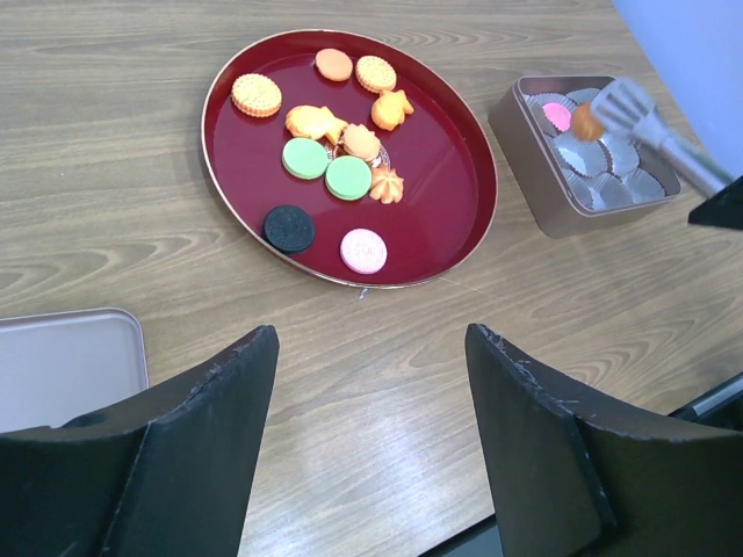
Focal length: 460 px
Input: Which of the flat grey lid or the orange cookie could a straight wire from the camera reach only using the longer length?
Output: the orange cookie
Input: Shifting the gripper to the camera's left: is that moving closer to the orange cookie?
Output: no
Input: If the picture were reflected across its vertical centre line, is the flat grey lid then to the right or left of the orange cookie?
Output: right
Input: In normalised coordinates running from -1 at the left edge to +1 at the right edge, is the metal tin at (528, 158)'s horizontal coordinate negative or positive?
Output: positive
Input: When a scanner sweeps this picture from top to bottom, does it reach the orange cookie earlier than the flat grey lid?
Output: yes
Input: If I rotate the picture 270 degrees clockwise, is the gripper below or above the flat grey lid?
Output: above
